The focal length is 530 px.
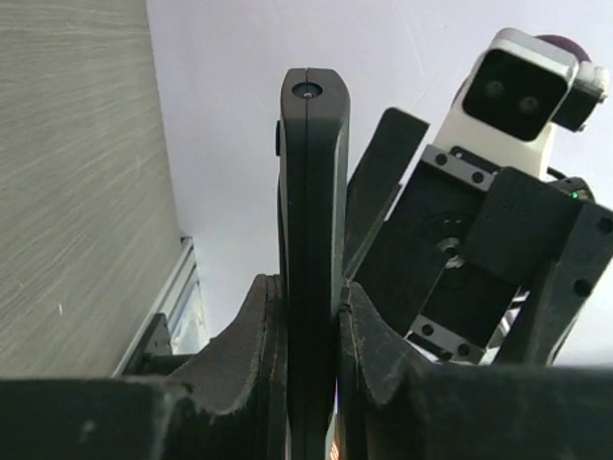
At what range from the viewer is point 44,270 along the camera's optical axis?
0.36 m

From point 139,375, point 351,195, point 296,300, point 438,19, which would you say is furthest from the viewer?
point 438,19

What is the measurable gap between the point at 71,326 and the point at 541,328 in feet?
1.09

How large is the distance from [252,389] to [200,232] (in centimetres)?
71.7

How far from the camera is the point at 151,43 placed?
25.84 inches

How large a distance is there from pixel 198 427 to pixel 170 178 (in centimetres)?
69.9

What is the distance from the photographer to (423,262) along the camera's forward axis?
0.25m

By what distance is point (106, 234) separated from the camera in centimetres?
47.3

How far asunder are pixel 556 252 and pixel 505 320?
45 mm

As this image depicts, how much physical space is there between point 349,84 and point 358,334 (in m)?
0.65

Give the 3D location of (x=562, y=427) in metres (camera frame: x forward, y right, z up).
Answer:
(0.032, 0.016, -0.012)

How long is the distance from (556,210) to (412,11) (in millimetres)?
524

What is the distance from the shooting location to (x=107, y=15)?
1.659 feet

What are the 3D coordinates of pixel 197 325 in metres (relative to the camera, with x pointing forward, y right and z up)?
(0.795, -0.163, -0.143)

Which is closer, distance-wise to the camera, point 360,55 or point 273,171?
point 360,55

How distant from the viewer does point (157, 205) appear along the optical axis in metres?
0.64

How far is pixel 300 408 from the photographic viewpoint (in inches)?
4.76

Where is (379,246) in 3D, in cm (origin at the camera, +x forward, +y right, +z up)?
(25.7, 3.6, -0.8)

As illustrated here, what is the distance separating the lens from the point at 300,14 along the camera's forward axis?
677 mm

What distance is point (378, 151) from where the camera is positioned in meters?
0.24

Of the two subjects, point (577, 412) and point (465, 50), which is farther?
point (465, 50)

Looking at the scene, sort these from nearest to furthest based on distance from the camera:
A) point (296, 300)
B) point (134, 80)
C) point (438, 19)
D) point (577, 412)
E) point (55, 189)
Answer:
point (577, 412), point (296, 300), point (55, 189), point (134, 80), point (438, 19)

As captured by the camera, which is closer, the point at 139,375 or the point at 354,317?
the point at 354,317
